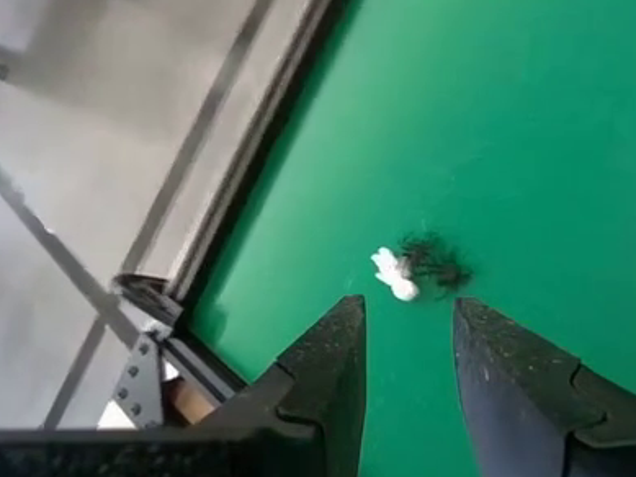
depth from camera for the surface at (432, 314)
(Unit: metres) 0.316 m
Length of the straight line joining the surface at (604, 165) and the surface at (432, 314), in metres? 0.128 m
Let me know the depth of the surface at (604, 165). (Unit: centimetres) 27.2 cm
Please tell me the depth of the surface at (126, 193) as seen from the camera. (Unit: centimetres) 190.5 cm
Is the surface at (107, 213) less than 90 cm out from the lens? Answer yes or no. No
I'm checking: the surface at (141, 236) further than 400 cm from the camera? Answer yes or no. No
